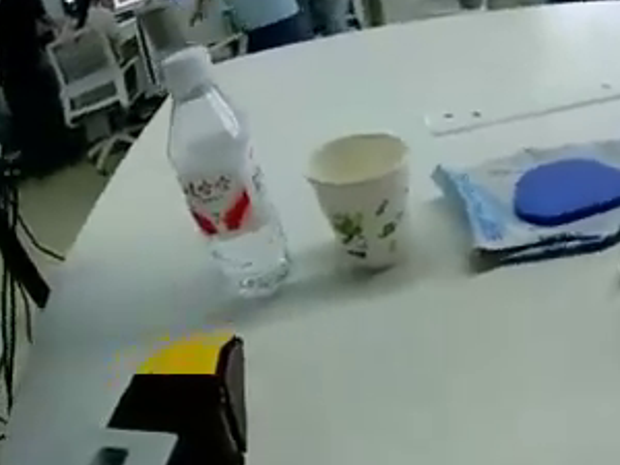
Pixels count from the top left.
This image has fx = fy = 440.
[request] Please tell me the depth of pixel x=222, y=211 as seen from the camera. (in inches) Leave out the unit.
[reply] 11.1
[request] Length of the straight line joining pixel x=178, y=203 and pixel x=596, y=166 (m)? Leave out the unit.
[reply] 0.432
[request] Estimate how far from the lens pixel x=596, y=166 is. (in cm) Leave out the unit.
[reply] 31.8
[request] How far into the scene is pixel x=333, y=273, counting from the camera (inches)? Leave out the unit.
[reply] 13.0
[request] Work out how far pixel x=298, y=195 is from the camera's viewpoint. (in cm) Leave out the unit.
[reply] 43.1
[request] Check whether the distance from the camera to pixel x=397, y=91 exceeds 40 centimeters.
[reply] Yes
